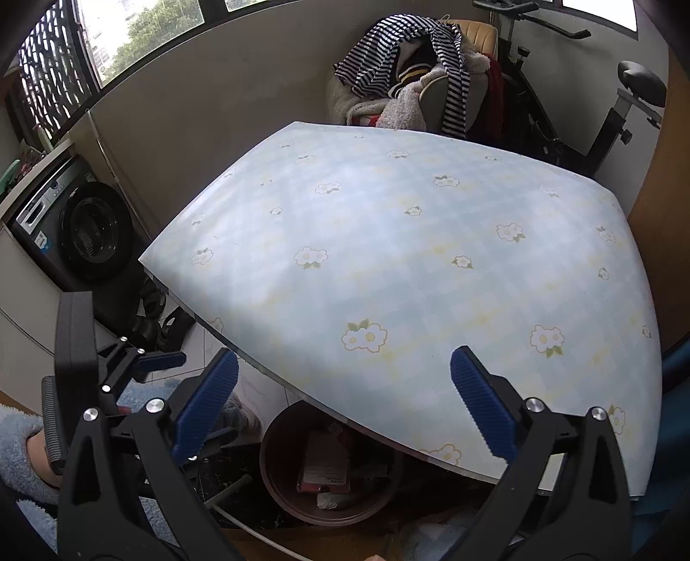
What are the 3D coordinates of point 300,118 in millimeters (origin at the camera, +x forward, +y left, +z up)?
(1066, 207, 734)

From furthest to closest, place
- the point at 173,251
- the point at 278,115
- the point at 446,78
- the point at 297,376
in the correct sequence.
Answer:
1. the point at 278,115
2. the point at 446,78
3. the point at 173,251
4. the point at 297,376

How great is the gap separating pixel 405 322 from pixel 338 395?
10.0cm

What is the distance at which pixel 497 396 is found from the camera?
72 mm

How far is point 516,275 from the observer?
27.0 centimetres

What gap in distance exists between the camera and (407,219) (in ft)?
1.182

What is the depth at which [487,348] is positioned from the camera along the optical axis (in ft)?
0.746

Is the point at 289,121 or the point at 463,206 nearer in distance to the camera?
the point at 463,206

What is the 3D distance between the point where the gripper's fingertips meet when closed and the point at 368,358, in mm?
130

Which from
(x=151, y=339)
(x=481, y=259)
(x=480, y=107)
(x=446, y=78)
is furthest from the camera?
(x=151, y=339)

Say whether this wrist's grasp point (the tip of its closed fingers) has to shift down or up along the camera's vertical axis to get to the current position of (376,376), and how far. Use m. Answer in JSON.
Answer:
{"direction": "down", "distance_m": 0.058}

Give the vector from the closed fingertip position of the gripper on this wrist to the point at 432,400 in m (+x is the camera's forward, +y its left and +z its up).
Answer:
(0.082, -0.078, -0.075)

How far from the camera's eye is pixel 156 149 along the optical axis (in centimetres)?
92.7

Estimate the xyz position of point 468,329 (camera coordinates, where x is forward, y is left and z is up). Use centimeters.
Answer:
(24.6, -12.5, -5.3)

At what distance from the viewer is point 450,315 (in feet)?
0.851

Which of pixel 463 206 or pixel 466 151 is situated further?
pixel 466 151

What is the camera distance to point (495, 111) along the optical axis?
703 millimetres

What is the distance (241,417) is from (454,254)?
650mm

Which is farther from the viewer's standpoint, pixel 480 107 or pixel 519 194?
pixel 480 107

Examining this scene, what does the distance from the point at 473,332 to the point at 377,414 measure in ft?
0.408

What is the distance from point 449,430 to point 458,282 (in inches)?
6.31

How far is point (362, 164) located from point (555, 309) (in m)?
0.407

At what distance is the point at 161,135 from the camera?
34.99 inches

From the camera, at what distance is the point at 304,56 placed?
0.843 m

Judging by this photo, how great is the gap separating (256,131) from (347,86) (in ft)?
1.580

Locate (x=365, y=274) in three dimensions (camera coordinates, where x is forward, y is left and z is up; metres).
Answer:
(0.315, -0.023, 0.003)

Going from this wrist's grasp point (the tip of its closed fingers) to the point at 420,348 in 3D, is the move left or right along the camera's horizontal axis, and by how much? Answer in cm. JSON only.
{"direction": "right", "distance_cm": 7.2}
